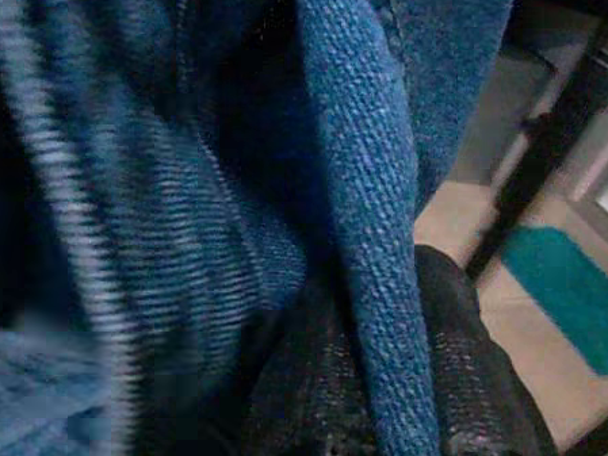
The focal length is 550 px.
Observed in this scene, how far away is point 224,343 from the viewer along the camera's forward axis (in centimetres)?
7.5

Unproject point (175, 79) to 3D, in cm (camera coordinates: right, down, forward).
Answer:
(-1.6, -1.9, 6.9)

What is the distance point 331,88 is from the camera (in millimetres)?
65

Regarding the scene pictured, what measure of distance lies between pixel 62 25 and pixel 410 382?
5.1 centimetres

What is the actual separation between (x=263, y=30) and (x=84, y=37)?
27 mm

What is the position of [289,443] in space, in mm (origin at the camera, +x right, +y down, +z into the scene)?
(-2, 22, 57)

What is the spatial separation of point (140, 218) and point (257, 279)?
0.078 ft

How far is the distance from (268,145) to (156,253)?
0.031m

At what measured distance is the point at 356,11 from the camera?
2.58 inches

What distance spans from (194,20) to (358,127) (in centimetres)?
2.6

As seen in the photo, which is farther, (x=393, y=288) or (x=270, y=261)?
(x=270, y=261)

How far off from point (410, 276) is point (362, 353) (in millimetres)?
10

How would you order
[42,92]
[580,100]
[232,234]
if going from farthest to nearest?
[580,100], [232,234], [42,92]

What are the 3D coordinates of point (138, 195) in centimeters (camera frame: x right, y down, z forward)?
(-1.8, -0.4, 6.3)

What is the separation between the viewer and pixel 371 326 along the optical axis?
61 millimetres

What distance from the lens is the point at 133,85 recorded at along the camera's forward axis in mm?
63

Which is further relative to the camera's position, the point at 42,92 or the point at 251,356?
the point at 251,356

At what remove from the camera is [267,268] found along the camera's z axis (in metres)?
0.084

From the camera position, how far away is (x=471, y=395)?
60 millimetres

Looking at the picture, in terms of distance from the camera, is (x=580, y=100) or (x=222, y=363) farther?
(x=580, y=100)

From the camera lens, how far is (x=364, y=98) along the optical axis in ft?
0.211

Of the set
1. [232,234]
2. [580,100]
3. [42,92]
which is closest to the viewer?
[42,92]

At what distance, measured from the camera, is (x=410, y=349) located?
6.0 cm
